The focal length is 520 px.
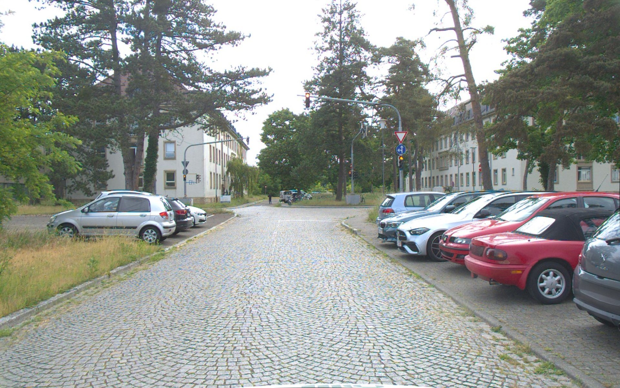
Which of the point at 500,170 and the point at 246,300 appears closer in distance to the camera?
the point at 246,300

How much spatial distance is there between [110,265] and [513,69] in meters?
15.0

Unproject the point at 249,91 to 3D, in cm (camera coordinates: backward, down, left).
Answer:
(-3509, -634, 440)

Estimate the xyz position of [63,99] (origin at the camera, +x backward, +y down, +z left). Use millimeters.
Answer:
(-29505, -4941, 14233)

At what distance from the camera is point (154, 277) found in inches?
393

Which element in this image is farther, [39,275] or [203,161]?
[203,161]

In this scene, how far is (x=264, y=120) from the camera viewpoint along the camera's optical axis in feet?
252

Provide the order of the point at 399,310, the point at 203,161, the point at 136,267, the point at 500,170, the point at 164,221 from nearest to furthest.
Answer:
the point at 399,310 < the point at 136,267 < the point at 164,221 < the point at 203,161 < the point at 500,170

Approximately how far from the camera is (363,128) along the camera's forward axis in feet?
158

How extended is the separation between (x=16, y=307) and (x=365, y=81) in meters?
51.5

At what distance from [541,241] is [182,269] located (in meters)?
6.90

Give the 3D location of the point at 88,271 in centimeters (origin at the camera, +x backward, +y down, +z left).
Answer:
(-975, 144, 424)

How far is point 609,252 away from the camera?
5.40 meters

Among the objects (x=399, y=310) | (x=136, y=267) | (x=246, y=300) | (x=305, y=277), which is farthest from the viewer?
(x=136, y=267)

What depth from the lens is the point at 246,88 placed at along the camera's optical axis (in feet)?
120

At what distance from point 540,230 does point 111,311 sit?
632 cm

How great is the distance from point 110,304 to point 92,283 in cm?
206

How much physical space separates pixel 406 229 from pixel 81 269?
6927 millimetres

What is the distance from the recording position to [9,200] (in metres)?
13.7

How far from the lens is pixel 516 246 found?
7.20 metres

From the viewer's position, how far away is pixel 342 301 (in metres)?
7.36

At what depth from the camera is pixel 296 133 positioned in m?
73.1

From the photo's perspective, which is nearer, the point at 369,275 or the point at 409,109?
the point at 369,275
